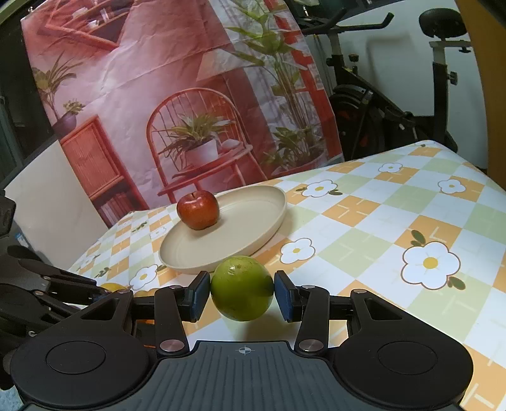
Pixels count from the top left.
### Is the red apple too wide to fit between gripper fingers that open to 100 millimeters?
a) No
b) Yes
a

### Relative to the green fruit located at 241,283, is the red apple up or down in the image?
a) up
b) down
a

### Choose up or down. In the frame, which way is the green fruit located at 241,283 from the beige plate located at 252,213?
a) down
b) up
a

